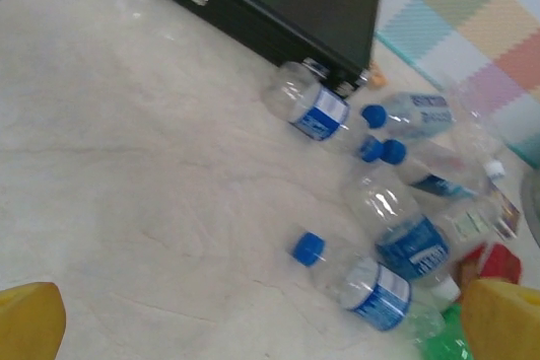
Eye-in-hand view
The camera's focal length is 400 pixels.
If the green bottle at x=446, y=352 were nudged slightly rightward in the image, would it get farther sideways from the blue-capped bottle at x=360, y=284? Yes
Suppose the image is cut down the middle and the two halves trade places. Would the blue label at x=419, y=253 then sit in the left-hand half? Yes
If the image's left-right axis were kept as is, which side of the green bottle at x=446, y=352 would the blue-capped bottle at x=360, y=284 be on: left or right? Left
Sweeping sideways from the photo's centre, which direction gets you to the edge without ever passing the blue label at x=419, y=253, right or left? Left
